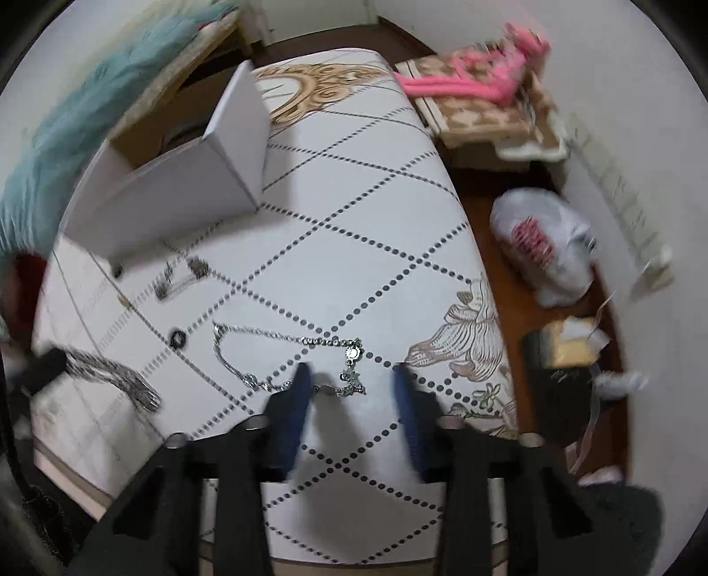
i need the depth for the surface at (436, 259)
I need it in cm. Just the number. 14.3
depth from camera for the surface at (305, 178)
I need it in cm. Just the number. 17.5
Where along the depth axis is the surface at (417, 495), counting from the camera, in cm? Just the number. 10.6
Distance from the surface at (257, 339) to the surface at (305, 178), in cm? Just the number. 11.3
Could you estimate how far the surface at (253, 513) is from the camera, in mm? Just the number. 44
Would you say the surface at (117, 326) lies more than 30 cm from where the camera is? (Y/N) N
